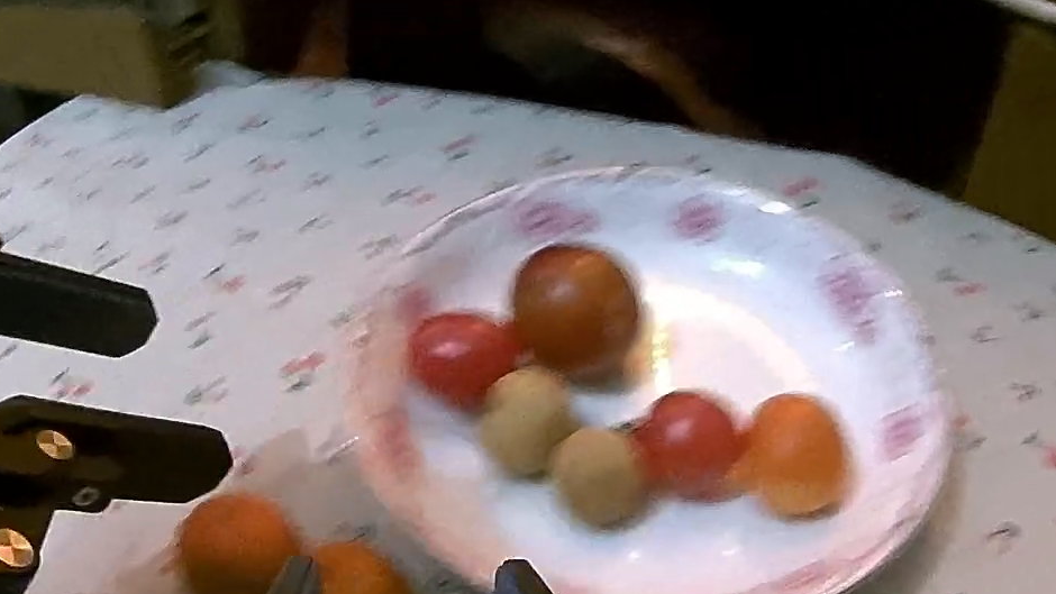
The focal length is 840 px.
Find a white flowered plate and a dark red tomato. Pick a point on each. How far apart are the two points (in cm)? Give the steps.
White flowered plate: at (759, 298), depth ≈ 27.1 cm
Dark red tomato: at (461, 353), depth ≈ 24.0 cm
Offset across the image ≈ 10.8 cm
Depth offset = 27.1 - 24.0 = 3.1 cm
Distance = √(offset across the image² + depth offset²) = √(10.8² + 3.1²) = 11.2 cm
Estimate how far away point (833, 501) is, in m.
0.212
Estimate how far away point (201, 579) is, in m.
0.214
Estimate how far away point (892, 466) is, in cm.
20.5
